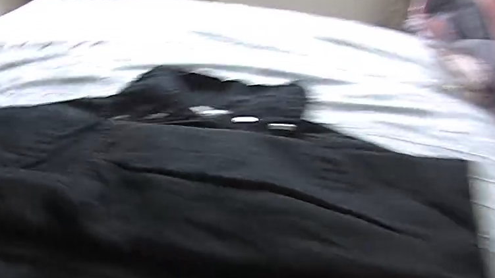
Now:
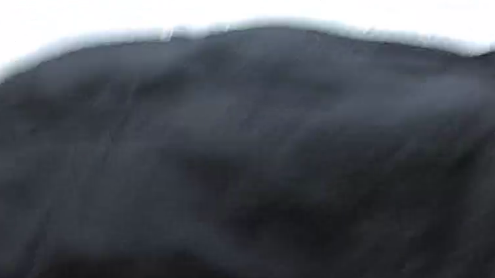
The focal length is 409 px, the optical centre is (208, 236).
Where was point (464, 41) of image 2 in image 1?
hidden
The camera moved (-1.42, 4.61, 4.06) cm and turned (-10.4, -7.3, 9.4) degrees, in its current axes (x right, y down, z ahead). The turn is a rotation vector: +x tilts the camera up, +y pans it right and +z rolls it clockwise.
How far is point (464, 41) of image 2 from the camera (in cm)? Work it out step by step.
In image 1: hidden, so can't triangulate
Depth ≈ 28.1 cm
